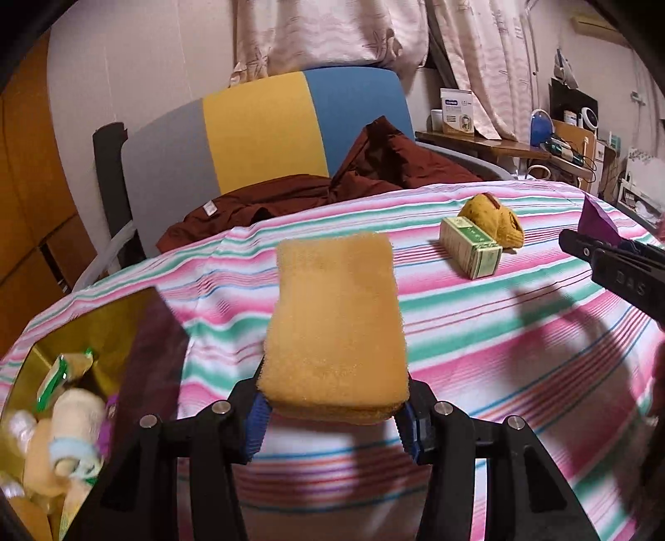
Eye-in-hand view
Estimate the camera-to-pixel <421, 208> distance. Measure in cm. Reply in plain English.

Roughly 32.5 centimetres.

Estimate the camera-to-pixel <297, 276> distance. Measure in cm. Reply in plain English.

Roughly 10.7 centimetres.

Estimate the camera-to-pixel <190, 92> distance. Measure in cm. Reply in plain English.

Roughly 70.8 centimetres.

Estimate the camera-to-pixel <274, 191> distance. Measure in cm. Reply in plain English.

Roughly 75.1 centimetres.

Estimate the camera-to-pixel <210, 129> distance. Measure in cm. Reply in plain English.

Roughly 66.5 centimetres.

